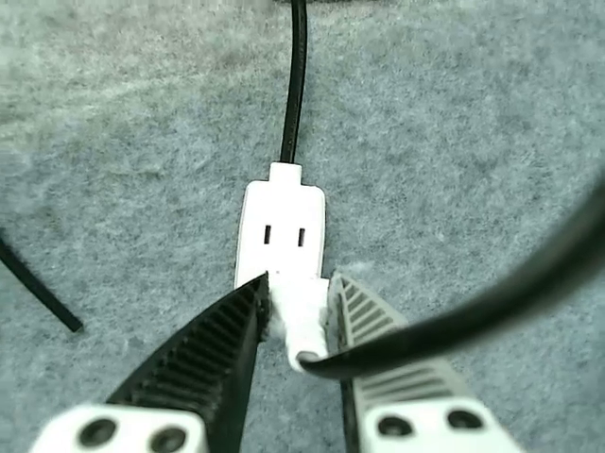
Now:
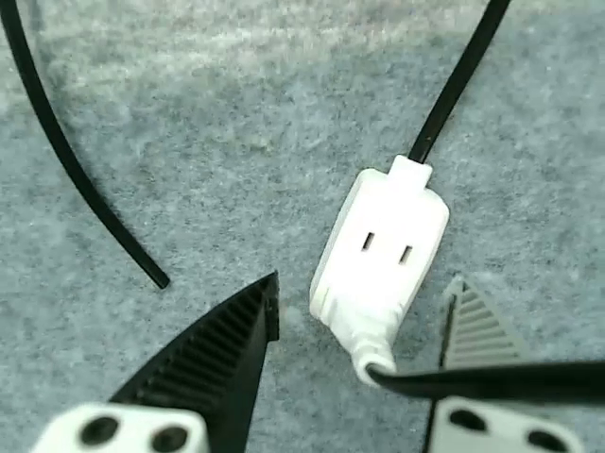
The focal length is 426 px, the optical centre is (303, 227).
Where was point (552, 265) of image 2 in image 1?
[423, 237]
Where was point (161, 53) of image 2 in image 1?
[57, 108]
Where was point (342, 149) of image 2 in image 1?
[226, 166]
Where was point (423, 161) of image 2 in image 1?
[292, 162]
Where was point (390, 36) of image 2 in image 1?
[243, 74]
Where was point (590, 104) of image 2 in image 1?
[400, 104]
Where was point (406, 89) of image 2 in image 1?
[265, 111]
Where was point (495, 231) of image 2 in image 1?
[369, 215]
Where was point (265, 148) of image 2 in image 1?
[159, 172]
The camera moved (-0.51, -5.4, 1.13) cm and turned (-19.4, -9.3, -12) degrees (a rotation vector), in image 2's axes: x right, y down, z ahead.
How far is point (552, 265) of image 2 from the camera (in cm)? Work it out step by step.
Match in image 1: (423, 237)
Lens distortion: small
Without the rotation = (423, 237) rotated by (19.4, 9.3, 12) degrees = (520, 121)
Disparity in y = 121 - 265 = -144 px
Pixels from centre = 121 - 227 = -106 px
Depth = (focal length · move down - pixels from centre · move ahead) / disparity = (426 · (-5.4) - (-106) · 1.13) / (-144) = (-2300.4 - (-119.78)) / (-144) = -2180.62 / (-144) = 15.1 cm
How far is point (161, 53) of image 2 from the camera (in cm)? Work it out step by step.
Match in image 1: (57, 108)
Lens distortion: small
Without the rotation = (57, 108) rotated by (19.4, 9.3, 12) degrees = (154, -103)
Disparity in y = -103 - 53 = -156 px
Pixels from centre = -103 - 227 = -330 px
Depth = (focal length · move down - pixels from centre · move ahead) / disparity = (426 · (-5.4) - (-330) · 1.13) / (-156) = (-2300.4 - (-372.9)) / (-156) = -1927.5 / (-156) = 12.4 cm
